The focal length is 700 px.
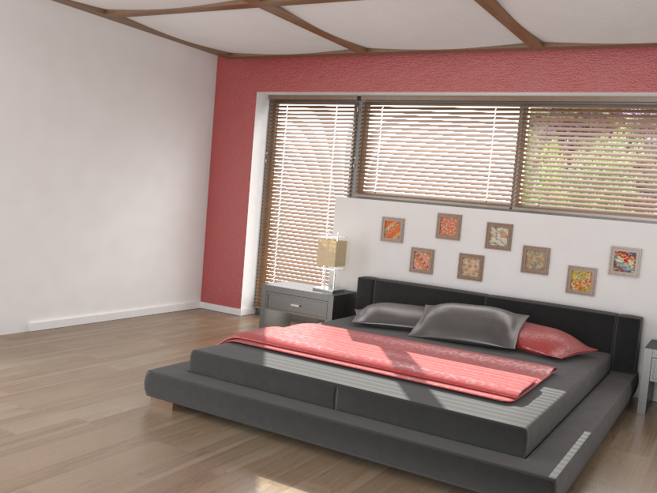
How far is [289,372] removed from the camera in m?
3.49

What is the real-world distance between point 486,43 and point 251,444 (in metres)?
3.24

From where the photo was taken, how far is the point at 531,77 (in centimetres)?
521

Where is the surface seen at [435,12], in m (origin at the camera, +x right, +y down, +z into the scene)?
(0.64, -1.41, 4.20)

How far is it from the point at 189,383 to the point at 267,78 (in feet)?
11.9

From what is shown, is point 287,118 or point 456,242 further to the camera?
point 287,118

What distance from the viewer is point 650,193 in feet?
16.5

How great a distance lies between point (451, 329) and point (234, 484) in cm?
214

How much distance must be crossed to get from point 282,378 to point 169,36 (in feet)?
11.0

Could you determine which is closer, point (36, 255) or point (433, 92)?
point (36, 255)

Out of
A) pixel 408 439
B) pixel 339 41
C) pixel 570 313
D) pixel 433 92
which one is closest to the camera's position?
pixel 408 439

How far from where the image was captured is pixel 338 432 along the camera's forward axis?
3161 millimetres

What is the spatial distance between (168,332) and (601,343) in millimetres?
3288

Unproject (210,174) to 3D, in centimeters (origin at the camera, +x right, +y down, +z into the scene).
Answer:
(-114, -69, 684)

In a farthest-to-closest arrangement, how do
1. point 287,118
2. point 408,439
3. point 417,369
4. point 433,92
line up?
point 287,118, point 433,92, point 417,369, point 408,439

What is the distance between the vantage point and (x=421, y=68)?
18.6 ft

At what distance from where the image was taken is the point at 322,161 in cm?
638

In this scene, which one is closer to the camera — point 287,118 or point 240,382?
point 240,382

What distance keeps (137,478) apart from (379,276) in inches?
128

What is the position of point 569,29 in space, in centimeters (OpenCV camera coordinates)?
(148, -133, 426)

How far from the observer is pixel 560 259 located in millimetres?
5027

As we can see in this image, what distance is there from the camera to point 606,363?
14.7 ft

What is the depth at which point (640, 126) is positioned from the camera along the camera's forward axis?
4.99 meters
